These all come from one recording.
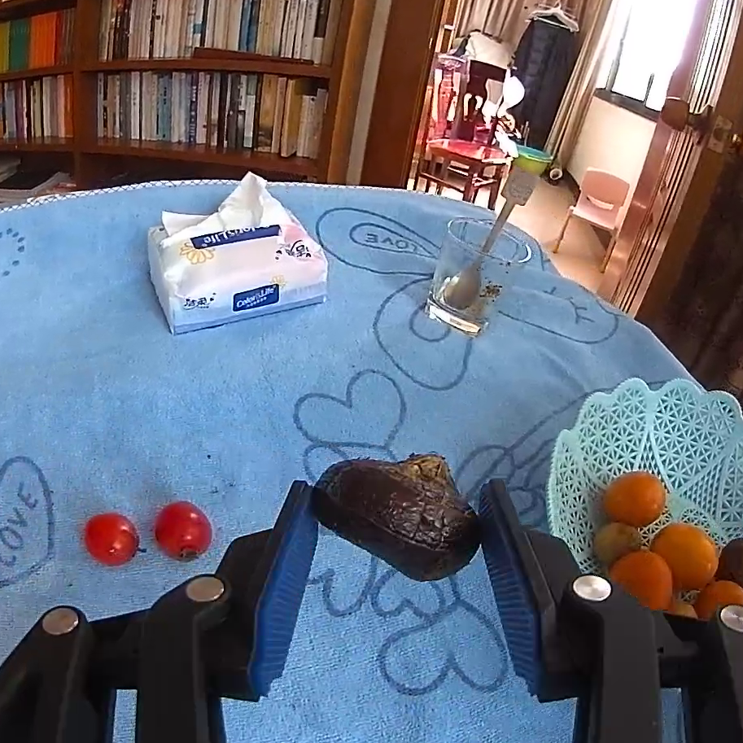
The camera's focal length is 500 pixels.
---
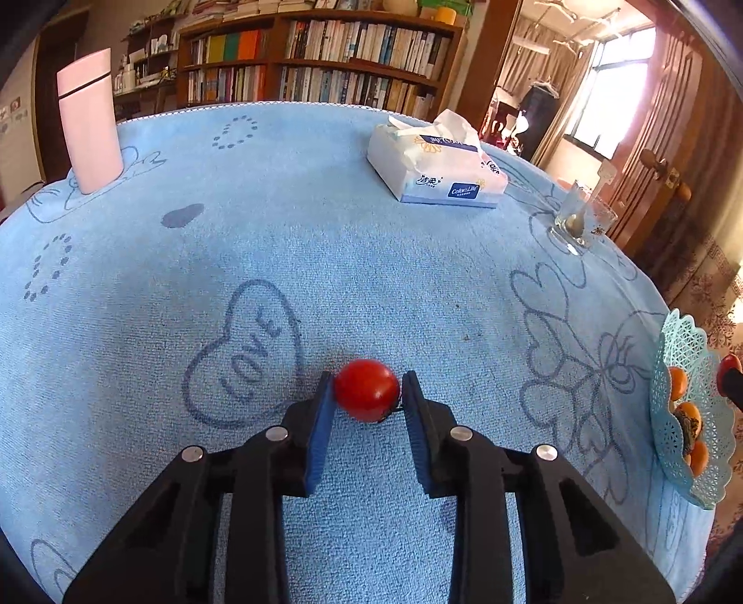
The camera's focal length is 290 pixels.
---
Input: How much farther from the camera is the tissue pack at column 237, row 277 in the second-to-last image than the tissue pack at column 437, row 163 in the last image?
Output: 118 millimetres
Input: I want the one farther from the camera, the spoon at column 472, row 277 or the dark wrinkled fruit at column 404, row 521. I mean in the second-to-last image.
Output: the spoon
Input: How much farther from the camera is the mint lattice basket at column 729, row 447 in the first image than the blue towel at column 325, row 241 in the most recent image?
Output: 109 millimetres
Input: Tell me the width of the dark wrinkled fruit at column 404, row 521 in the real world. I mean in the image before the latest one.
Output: 34 millimetres
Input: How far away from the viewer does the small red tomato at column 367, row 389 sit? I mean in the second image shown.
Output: 109 millimetres
